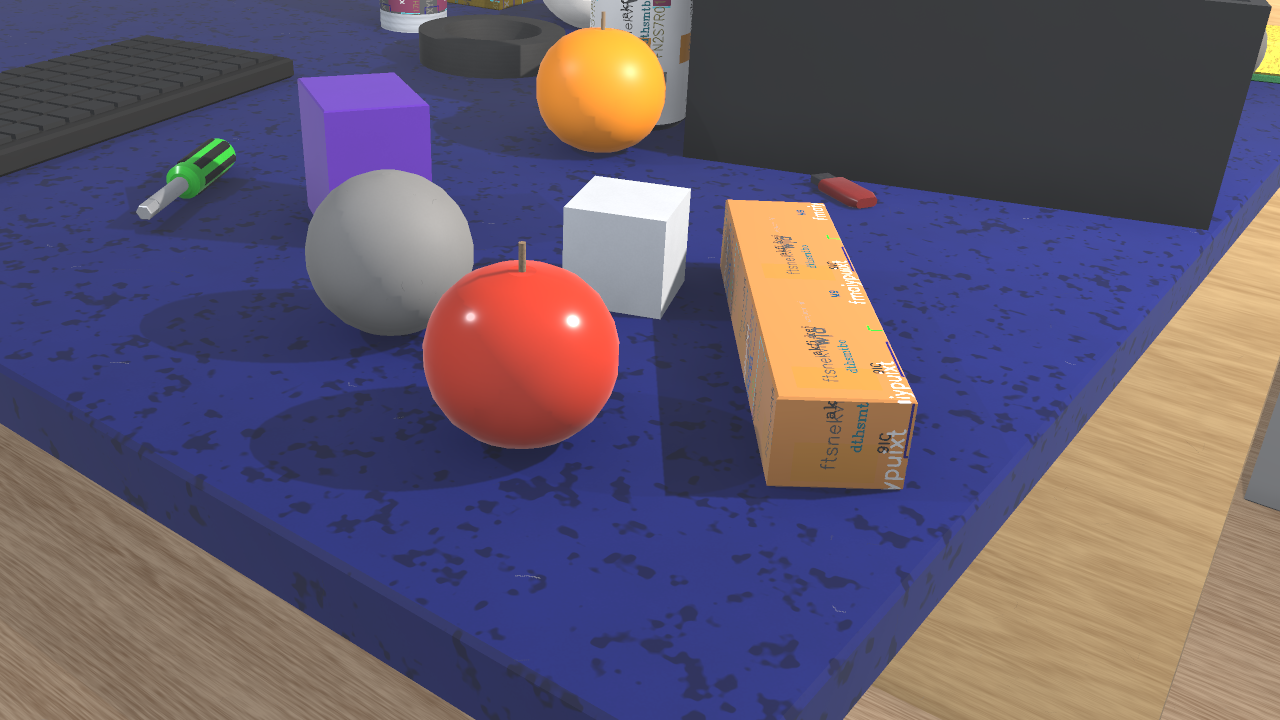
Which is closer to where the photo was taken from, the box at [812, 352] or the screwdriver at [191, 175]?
The box is the nearer one.
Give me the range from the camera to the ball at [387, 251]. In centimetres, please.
44.6 centimeters from the camera.
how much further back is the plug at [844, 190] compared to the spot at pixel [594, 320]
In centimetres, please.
26.7 centimeters farther.
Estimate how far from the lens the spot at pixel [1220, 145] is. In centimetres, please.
The camera is 63.0 centimeters from the spot at pixel [1220, 145].
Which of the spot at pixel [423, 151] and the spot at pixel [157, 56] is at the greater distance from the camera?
The spot at pixel [157, 56] is the more distant one.
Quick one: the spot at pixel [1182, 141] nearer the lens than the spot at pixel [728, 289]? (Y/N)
N
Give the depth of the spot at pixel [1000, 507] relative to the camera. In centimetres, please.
Depth: 42.4 centimeters.
